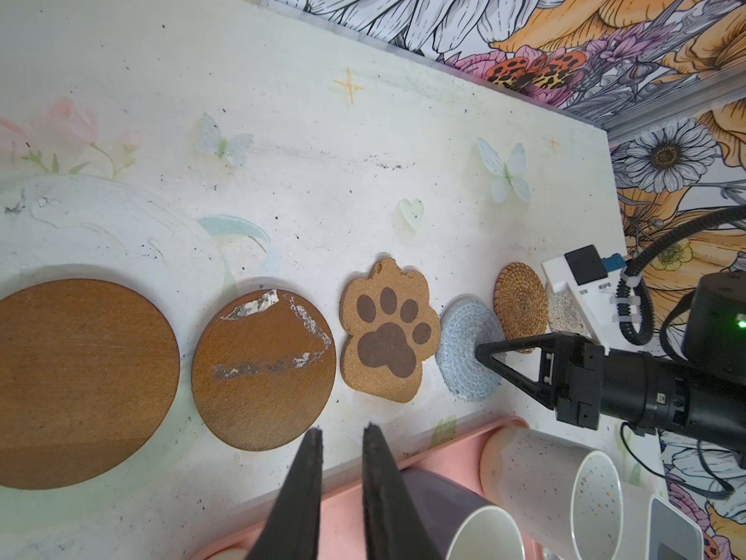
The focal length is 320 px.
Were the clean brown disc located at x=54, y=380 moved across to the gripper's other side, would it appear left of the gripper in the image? no
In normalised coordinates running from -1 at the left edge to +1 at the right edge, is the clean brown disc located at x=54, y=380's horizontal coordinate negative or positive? negative
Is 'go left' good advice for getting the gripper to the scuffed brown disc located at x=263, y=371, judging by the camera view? yes
